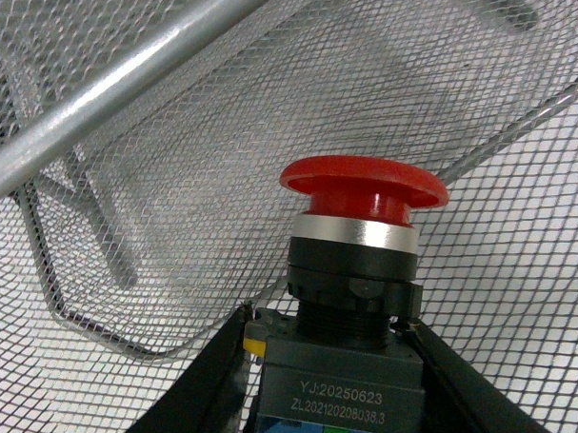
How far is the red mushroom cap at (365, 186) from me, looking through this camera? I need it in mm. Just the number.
78
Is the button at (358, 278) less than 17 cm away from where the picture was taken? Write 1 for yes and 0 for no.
1
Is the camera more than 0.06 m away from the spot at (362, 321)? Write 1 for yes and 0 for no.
1
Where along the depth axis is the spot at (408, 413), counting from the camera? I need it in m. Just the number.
0.071
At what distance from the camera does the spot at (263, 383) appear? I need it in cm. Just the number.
7.4
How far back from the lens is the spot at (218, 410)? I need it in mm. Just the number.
67
